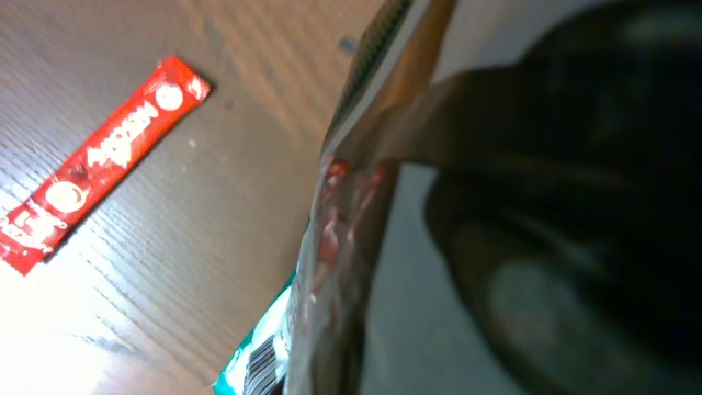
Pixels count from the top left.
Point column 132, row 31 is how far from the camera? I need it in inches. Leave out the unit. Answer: 8.7
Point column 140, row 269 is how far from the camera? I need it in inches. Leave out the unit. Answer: 9.2
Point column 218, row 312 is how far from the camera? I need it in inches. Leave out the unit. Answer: 9.9
